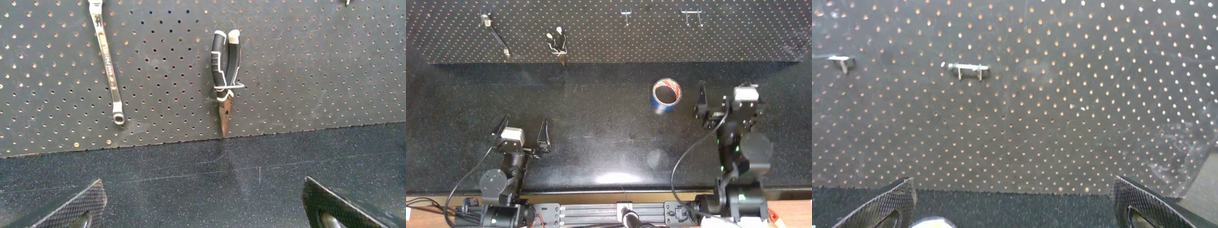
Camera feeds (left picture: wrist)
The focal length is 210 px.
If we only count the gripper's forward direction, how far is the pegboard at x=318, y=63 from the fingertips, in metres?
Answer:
roughly 0.288 m
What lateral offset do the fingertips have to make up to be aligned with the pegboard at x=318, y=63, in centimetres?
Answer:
18.2 cm right
